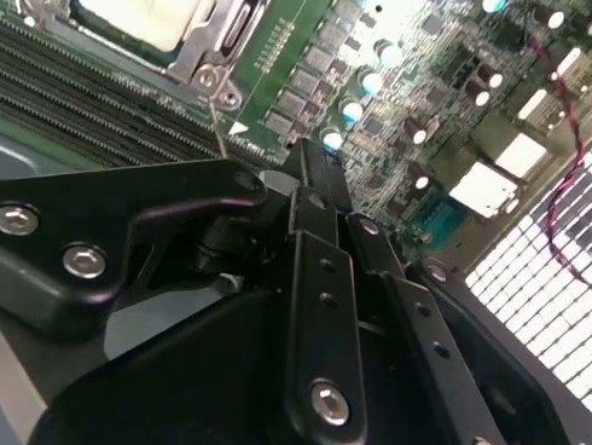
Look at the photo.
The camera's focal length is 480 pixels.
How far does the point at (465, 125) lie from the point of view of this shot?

20.8 centimetres, roughly.

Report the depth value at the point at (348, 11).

17.5 centimetres, roughly.

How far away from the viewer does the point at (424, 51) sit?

Maybe 19.0 centimetres.

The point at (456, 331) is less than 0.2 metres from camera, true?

yes

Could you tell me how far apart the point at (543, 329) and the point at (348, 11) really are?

13.0 centimetres or so.

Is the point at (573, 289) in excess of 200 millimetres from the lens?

no

